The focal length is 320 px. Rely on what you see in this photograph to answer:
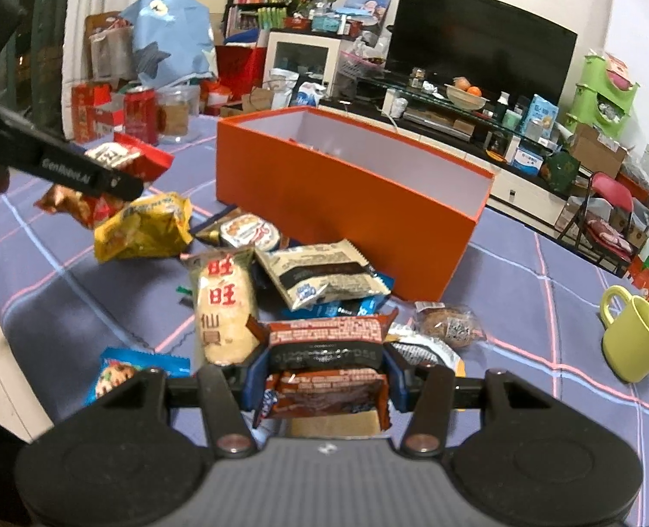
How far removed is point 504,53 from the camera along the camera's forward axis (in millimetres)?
1221

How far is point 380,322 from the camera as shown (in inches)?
5.47

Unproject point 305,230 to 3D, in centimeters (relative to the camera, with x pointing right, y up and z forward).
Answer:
(-1.8, 3.3, 31.5)

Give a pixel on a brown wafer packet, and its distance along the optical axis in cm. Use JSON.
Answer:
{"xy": [326, 364], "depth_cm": 11.8}

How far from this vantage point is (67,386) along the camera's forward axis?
0.528 feet

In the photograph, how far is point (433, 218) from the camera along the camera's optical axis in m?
0.235

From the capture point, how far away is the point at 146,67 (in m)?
1.076

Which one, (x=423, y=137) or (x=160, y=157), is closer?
(x=160, y=157)

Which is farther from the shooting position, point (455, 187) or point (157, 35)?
point (157, 35)

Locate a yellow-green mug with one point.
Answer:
[632, 338]

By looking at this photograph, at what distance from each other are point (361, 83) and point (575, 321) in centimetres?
170.4

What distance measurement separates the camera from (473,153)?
1.349m

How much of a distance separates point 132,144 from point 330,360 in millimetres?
225

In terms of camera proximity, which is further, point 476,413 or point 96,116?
point 96,116

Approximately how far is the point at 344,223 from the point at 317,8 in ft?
6.660

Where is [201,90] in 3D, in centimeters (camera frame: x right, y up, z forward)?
(-70.0, 98.5, 154.2)

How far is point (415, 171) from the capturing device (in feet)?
1.275

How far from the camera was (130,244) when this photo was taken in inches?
9.90
